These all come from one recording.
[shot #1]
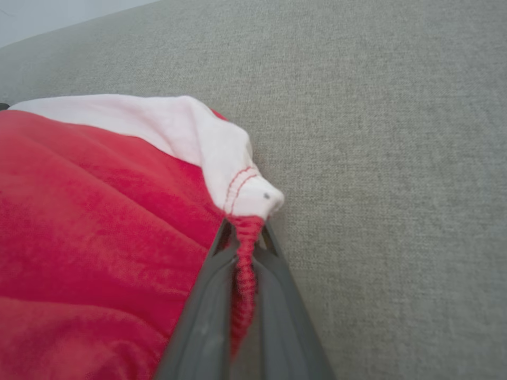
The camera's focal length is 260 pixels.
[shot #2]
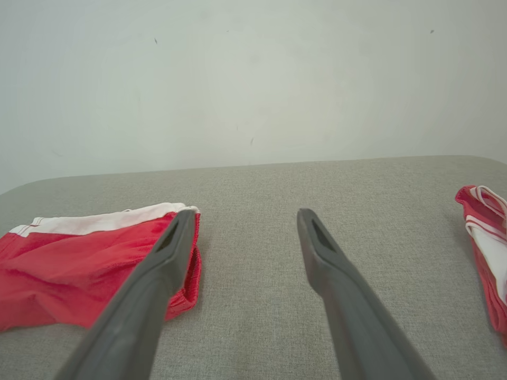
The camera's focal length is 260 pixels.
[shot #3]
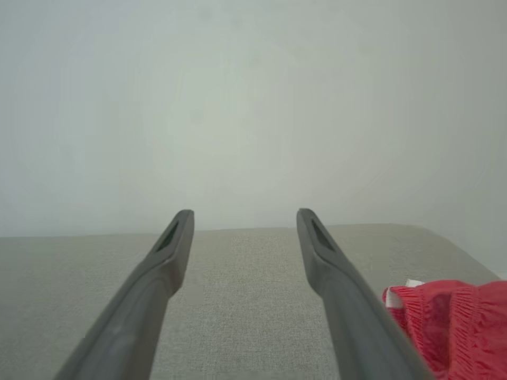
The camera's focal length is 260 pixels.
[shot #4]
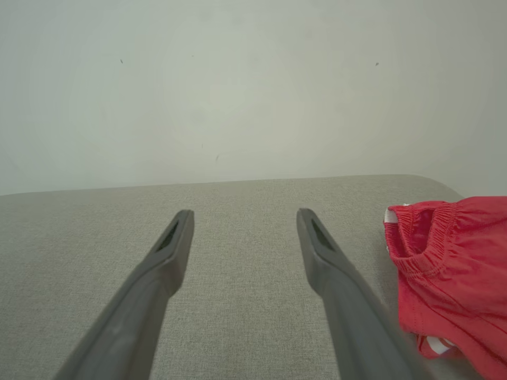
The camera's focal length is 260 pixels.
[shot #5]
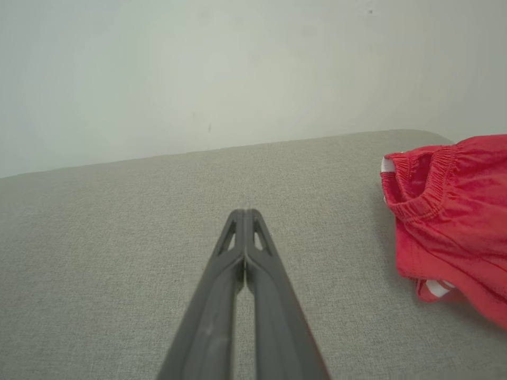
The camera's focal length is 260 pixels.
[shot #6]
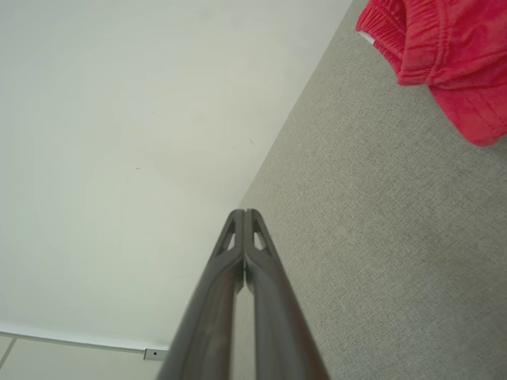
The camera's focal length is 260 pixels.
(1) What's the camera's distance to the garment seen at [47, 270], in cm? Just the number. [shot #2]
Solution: 24.4
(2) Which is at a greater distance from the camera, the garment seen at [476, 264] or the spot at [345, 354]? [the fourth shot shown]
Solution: garment seen at [476, 264]
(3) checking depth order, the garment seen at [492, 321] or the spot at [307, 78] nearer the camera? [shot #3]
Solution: garment seen at [492, 321]
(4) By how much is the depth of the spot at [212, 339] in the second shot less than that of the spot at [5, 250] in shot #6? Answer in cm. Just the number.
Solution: 54.0
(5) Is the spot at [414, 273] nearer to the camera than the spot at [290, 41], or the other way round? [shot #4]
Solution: spot at [414, 273]
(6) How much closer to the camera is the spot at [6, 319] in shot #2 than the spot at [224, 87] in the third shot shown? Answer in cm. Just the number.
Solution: 30.2
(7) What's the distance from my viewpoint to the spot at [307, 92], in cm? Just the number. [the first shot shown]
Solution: 14.3
